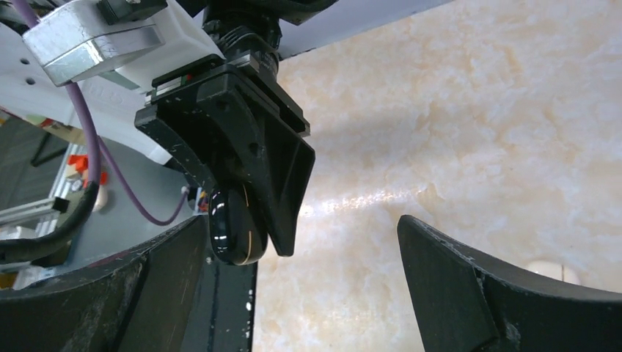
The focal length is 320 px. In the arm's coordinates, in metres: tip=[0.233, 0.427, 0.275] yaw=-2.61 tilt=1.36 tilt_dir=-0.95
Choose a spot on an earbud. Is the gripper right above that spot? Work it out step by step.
Earbud: pixel (238, 234)
Where the gripper would land: (387, 292)
Error right in the picture ≈ -0.051 m
Error up in the picture ≈ 0.007 m
Picture right, in the arm's axes = (cos(yaw), sin(yaw)) = (cos(-2.61), sin(-2.61)) = (-0.862, -0.507)
Picture up, in the arm's axes = (-sin(yaw), cos(yaw)) = (0.507, -0.862)
Move = error right × picture right + error up × picture up = -0.051 × (-0.862, -0.507) + 0.007 × (0.507, -0.862) = (0.048, 0.020) m
Goal = tip + move = (0.233, 0.427) + (0.048, 0.020) = (0.281, 0.447) m
Length of the move = √(0.048² + 0.020²) = 0.052 m
Lined up (within 0.02 m)? 0.052 ≥ 0.02, so no
